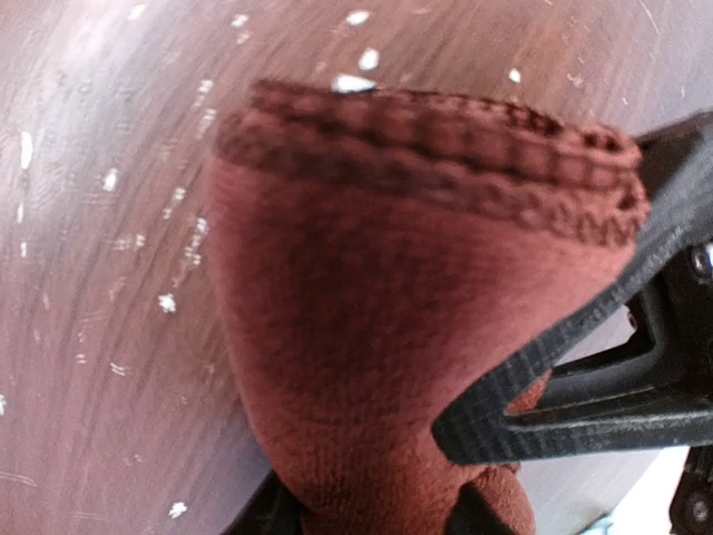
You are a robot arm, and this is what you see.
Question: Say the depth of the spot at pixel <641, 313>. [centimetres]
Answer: about 7.2 centimetres

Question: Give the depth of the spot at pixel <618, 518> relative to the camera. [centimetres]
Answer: about 33.1 centimetres

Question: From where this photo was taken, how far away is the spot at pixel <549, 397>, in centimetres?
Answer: about 7.1 centimetres

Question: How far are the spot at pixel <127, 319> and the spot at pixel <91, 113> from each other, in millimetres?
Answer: about 45 millimetres

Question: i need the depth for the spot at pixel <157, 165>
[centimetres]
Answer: about 6.6 centimetres

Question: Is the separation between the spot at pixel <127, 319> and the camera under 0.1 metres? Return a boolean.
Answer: true

